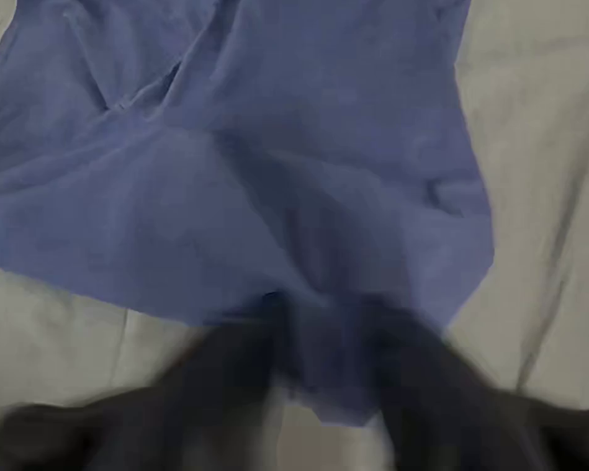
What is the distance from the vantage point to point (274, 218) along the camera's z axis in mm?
189

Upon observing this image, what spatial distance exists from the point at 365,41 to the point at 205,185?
0.137m

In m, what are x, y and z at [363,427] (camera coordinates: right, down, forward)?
(0.032, 0.099, 0.163)

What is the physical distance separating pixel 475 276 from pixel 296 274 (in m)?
0.091

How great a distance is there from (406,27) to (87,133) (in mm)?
246

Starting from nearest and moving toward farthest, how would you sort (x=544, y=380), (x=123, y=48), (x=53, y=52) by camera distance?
(x=544, y=380) → (x=123, y=48) → (x=53, y=52)

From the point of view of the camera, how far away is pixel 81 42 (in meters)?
0.257

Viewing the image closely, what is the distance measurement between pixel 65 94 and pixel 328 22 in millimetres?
235

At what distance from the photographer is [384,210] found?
175 millimetres

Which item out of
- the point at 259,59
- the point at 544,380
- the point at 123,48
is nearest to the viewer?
the point at 544,380

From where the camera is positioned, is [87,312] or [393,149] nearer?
[393,149]

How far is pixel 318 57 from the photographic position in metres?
0.204

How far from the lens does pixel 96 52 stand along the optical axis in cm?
24.8

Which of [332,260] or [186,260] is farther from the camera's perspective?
[186,260]

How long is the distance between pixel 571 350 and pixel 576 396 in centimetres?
2.8

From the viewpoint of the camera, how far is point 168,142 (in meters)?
0.213

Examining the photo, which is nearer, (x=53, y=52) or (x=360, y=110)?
(x=360, y=110)

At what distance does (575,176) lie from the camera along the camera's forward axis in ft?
0.528

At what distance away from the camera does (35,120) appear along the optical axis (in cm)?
25.9

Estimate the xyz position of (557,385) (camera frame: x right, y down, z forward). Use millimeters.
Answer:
(132, 89, 144)

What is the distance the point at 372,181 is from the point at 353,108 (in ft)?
0.153

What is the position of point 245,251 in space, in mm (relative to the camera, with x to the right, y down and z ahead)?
(-26, 9, 187)

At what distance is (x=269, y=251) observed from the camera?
185mm
